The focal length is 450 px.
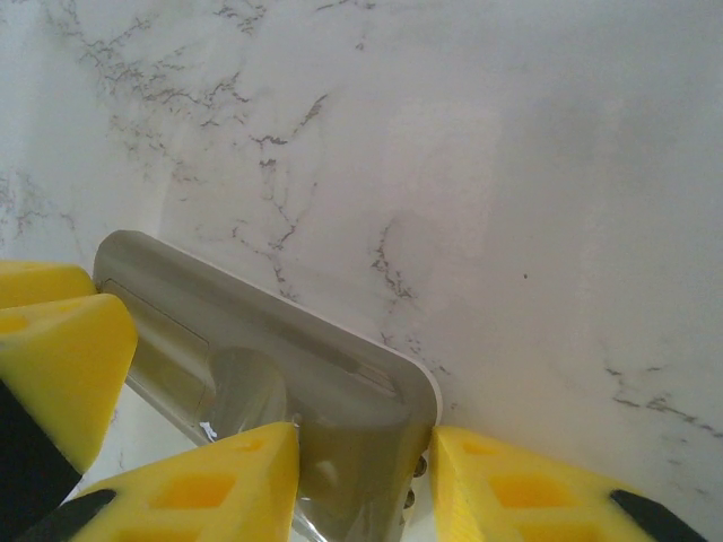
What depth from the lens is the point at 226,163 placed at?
0.143m

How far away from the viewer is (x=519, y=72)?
0.292 feet

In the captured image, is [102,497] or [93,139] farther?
[93,139]

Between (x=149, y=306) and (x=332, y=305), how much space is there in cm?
5.5

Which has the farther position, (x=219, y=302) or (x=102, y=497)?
(x=219, y=302)

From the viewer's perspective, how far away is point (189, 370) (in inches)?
4.57

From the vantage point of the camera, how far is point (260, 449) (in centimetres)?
7.7

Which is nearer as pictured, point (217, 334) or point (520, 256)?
point (520, 256)

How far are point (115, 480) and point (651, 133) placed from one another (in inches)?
4.08

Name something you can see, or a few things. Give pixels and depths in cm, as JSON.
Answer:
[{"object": "remote control", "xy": [338, 373], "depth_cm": 9.6}]

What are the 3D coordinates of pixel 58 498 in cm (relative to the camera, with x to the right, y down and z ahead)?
(-6.5, 4.8, 9.4)

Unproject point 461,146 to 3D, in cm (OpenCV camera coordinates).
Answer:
(2.2, -2.8, 9.6)

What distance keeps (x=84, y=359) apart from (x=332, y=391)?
0.057 m

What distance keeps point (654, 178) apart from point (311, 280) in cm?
8.0

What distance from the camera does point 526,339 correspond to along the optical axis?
0.088 meters

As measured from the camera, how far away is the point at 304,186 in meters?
0.123

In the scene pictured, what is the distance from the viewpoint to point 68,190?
214 mm

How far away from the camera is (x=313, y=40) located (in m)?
0.122
